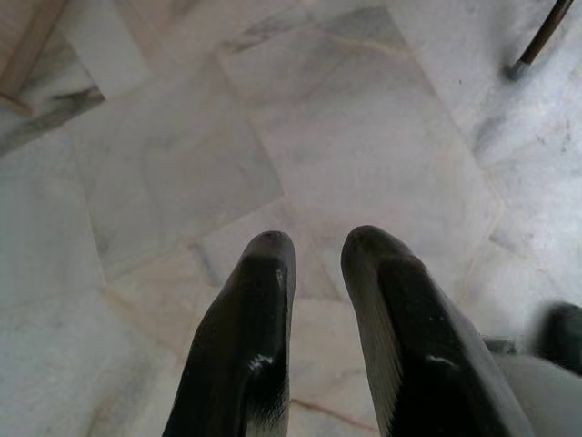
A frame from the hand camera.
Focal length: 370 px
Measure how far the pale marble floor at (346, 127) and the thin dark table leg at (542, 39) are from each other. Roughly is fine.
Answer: About 34cm.
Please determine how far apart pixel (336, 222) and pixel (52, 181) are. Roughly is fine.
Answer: Straight line: 63cm.
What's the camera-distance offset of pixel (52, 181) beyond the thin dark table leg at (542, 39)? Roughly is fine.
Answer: It's 21cm deeper.
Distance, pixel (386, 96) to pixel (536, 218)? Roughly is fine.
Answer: The distance is about 34cm.
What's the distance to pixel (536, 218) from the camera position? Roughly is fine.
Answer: Looks like 63cm.
